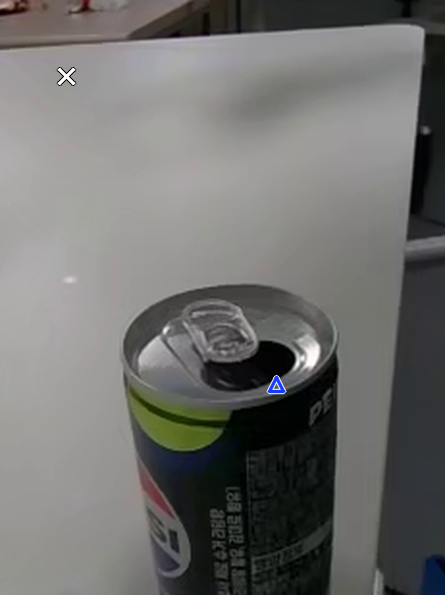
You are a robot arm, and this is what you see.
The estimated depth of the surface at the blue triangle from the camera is 17 cm.
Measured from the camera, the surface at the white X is 88 cm away.
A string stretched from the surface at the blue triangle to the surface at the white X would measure 78 cm.
